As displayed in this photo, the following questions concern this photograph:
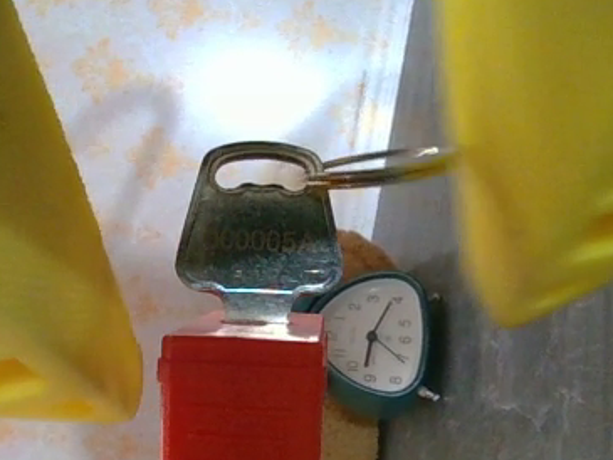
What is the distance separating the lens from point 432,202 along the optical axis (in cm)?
49.8

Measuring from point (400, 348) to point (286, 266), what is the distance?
33.6 centimetres

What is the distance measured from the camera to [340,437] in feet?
1.567

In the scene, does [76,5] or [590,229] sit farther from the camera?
[76,5]

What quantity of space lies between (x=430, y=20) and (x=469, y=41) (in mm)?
537

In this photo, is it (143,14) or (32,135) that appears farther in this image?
(143,14)

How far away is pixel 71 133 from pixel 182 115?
0.351 feet

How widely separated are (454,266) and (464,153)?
341 mm

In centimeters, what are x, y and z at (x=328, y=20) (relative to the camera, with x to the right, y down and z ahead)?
(1.9, -19.8, 65.7)

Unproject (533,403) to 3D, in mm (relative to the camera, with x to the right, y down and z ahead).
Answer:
(102, 79, 304)

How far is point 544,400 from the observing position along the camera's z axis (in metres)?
0.296

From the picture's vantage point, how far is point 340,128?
658 mm

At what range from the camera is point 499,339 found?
0.351 metres

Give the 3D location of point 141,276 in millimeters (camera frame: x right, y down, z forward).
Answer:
(-160, 45, 629)

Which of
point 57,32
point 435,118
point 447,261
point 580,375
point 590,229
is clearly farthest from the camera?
point 57,32

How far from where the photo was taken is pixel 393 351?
416 millimetres

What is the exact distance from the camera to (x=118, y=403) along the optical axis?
0.088 metres

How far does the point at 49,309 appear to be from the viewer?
74 mm

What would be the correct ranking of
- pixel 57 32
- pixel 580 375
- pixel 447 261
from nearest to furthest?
1. pixel 580 375
2. pixel 447 261
3. pixel 57 32

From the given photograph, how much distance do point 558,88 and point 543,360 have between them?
26.1 cm

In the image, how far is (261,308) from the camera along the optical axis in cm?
9.3

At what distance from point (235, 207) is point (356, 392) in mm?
326

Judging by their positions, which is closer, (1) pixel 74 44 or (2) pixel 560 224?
(2) pixel 560 224
